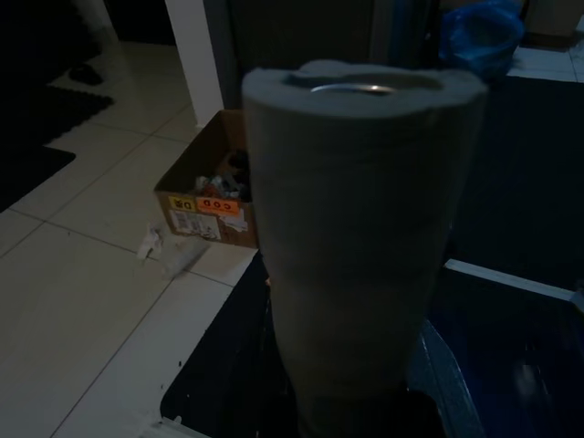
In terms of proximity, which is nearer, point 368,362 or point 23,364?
point 368,362

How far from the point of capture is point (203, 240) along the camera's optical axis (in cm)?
115.9

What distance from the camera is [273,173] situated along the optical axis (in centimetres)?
5.8

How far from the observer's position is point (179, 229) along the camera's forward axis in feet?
3.811

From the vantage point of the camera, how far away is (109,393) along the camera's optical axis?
33.49 inches

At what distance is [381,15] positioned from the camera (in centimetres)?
107.8

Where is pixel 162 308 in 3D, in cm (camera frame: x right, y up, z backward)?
(-35.0, -23.8, -99.7)

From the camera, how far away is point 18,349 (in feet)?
3.083

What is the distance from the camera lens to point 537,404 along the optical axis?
784 millimetres

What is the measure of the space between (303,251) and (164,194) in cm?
107.2

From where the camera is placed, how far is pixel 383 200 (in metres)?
0.054

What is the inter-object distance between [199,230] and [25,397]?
570 mm

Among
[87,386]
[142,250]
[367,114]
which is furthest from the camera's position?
[142,250]

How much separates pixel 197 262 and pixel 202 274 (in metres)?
0.049

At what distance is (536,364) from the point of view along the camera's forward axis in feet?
2.754

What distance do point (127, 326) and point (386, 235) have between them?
104.7 cm

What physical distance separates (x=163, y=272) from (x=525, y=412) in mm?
942

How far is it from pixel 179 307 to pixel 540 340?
2.920 ft

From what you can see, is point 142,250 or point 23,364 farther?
point 142,250

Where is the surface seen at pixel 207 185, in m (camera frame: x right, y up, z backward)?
(-0.284, 0.109, -1.230)

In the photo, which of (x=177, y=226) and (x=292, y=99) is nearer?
(x=292, y=99)

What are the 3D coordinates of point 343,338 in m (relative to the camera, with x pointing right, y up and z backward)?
(0.009, -0.022, -0.068)

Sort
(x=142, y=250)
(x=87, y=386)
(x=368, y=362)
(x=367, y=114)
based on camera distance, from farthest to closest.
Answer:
1. (x=142, y=250)
2. (x=87, y=386)
3. (x=368, y=362)
4. (x=367, y=114)
